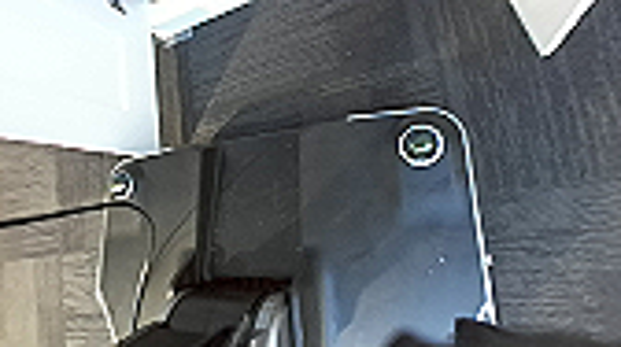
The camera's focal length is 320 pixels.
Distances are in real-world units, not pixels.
| point-to-point distance pixel <330, 53>–pixel <264, 60> | 7.2 in. |
| pixel <264, 116> or pixel <171, 304> in front | Pixel <171, 304>. |
| nearest pick (pixel <615, 315>, pixel <138, 68>) | Pixel <615, 315>. |
| pixel <334, 278> or pixel <330, 53> in front | Pixel <334, 278>. |
| depth at pixel <264, 60> | 33.6 in. |
